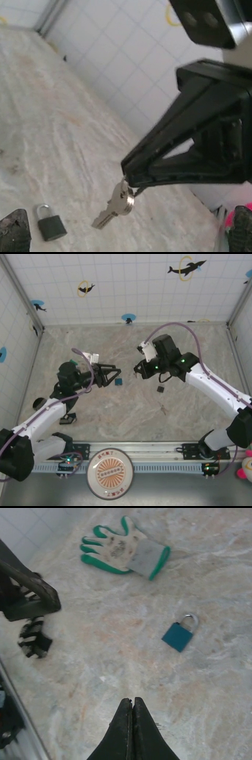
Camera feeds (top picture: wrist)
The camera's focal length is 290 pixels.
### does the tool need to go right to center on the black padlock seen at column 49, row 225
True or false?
False.

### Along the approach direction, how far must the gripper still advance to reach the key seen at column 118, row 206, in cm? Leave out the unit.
6.3

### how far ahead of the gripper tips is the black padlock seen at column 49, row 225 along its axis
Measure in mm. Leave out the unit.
202

